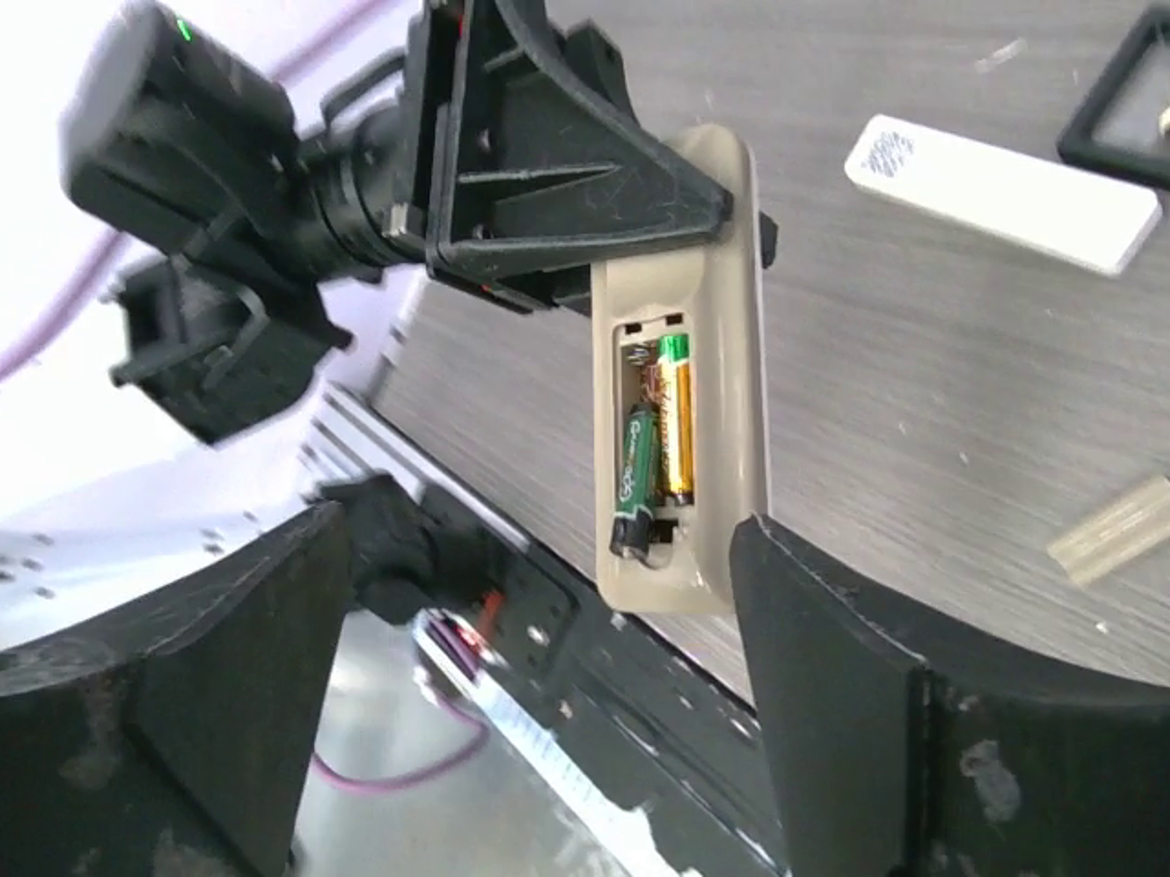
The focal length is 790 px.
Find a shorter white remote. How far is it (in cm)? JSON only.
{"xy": [1064, 211], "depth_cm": 35.8}
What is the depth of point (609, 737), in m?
0.502
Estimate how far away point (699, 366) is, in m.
0.206
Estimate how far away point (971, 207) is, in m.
0.388
